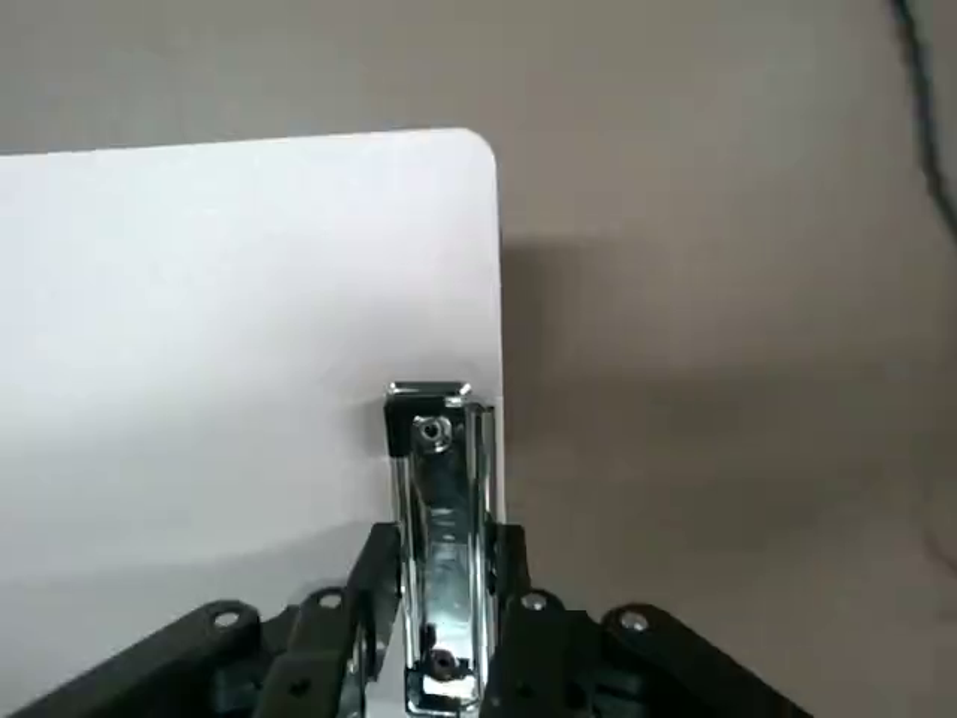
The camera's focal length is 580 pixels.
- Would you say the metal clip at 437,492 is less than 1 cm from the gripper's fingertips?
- no
